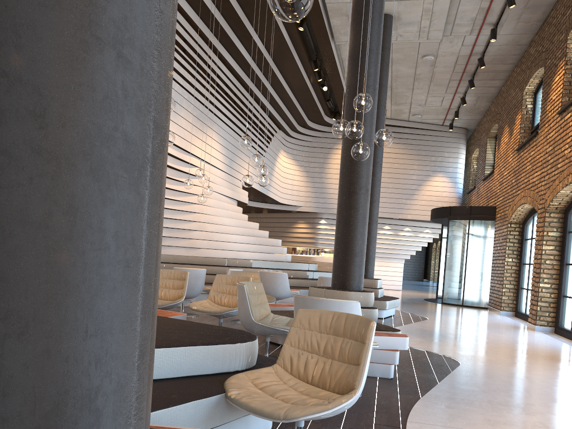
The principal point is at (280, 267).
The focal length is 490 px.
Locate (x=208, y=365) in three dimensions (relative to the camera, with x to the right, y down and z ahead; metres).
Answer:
(-0.39, 0.52, 2.64)

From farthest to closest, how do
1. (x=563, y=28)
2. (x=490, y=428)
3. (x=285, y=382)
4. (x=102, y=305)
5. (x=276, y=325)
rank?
1. (x=563, y=28)
2. (x=276, y=325)
3. (x=490, y=428)
4. (x=285, y=382)
5. (x=102, y=305)

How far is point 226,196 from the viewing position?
11599 mm

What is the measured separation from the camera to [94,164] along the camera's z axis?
0.47 m

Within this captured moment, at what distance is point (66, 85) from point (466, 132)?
64.0 ft

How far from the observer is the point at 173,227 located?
980cm

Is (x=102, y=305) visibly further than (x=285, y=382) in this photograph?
No

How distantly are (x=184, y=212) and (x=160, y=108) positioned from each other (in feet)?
31.3

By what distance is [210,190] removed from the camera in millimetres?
8544

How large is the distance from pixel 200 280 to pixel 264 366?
4803 mm

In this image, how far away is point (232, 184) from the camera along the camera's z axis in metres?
11.9

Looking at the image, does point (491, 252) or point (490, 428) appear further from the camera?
point (491, 252)

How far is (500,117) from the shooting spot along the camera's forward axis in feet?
44.4

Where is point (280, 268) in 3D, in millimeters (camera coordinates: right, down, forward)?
(-3, 14, 11266)

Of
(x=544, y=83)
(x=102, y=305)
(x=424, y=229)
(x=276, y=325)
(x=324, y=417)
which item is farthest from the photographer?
(x=424, y=229)

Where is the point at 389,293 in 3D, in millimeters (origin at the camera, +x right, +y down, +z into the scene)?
(3801, 895, 17122)

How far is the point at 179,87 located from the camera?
8.69 m

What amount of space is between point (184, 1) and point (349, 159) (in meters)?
5.17

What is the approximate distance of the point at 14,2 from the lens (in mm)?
416

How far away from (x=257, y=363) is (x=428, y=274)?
3168 centimetres

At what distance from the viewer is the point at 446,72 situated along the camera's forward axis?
508 inches

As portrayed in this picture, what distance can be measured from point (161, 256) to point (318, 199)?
30.0 ft

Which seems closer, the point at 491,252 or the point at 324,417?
the point at 324,417
